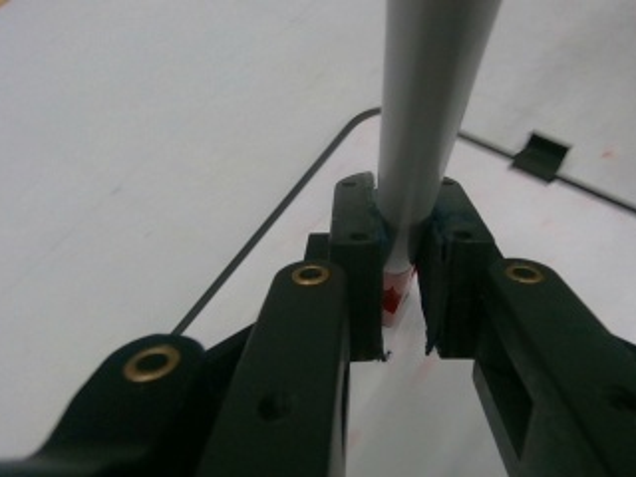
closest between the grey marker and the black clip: the grey marker
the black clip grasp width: 15 millimetres
